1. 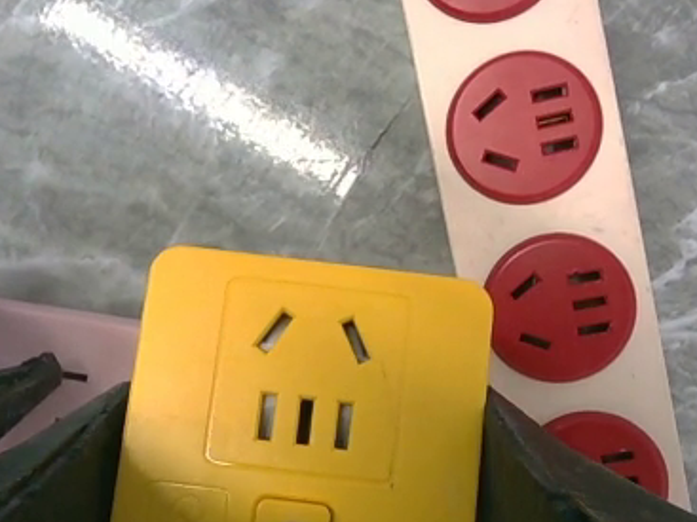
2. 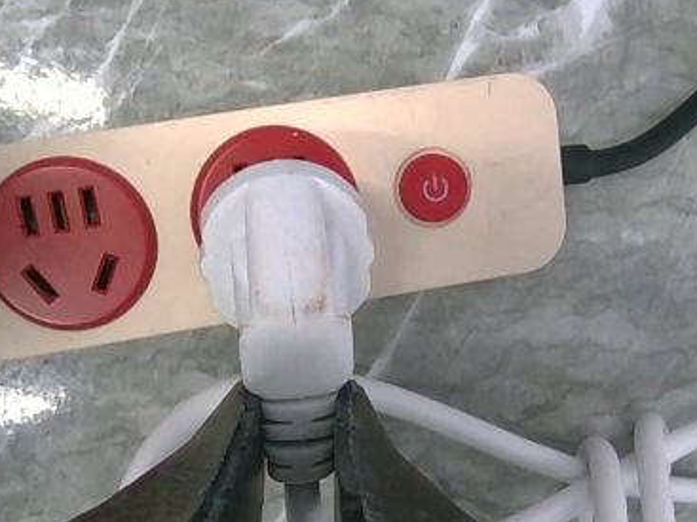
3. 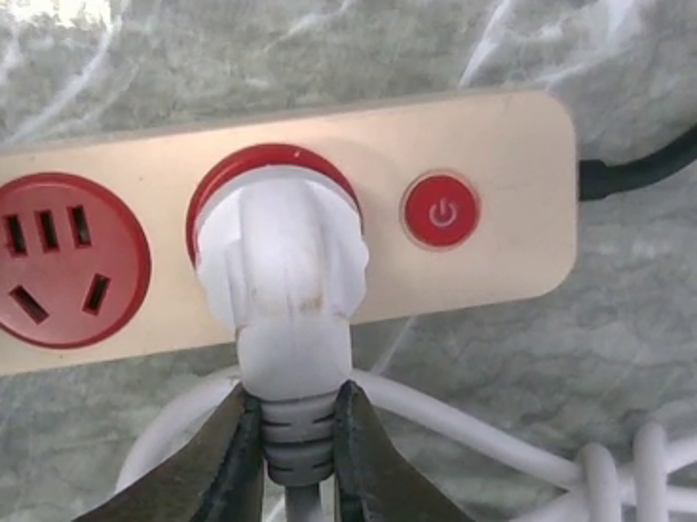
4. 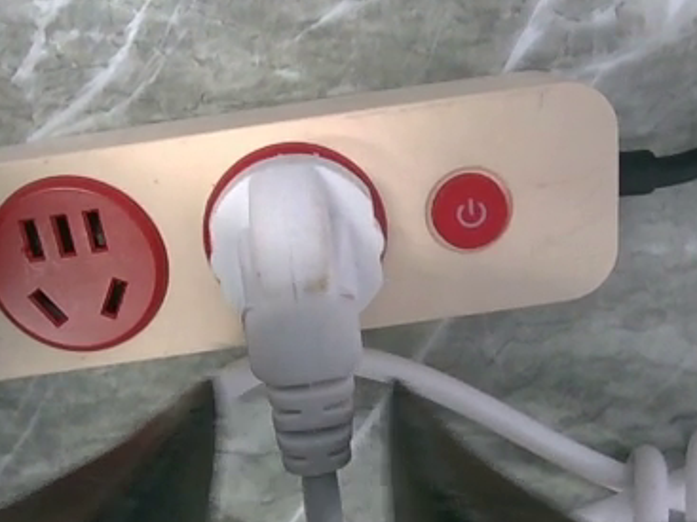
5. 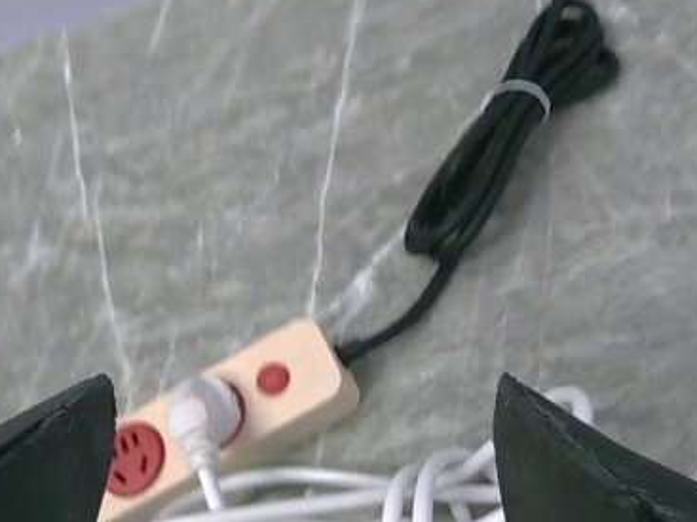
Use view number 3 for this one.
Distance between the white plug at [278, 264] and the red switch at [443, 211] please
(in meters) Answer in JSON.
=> {"estimate_m": 0.046}
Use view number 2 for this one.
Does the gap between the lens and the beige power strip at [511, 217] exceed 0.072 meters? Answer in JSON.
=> {"estimate": true}
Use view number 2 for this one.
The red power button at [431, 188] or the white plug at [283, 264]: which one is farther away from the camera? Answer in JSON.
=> {"estimate": "red power button"}
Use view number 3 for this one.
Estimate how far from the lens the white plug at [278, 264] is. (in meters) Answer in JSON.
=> {"estimate_m": 0.128}
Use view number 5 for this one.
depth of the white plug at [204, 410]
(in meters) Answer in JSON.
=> {"estimate_m": 0.320}
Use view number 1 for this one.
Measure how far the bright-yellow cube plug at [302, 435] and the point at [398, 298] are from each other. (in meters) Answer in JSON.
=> {"estimate_m": 0.028}
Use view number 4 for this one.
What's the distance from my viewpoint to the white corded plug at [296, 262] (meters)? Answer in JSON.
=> {"estimate_m": 0.126}
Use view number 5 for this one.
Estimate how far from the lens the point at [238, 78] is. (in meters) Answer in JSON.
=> {"estimate_m": 0.485}
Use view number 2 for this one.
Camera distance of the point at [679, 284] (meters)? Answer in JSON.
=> {"estimate_m": 0.215}
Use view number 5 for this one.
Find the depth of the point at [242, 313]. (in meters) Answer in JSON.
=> {"estimate_m": 0.406}
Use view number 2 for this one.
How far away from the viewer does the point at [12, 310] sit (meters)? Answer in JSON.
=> {"estimate_m": 0.157}
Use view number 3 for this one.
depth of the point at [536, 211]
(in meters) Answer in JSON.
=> {"estimate_m": 0.165}
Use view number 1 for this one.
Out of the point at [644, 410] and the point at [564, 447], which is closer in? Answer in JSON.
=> {"estimate": "point at [564, 447]"}
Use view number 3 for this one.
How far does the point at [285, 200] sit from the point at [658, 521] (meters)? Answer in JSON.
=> {"estimate_m": 0.141}
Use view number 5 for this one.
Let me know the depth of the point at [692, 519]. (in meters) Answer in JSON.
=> {"estimate_m": 0.080}
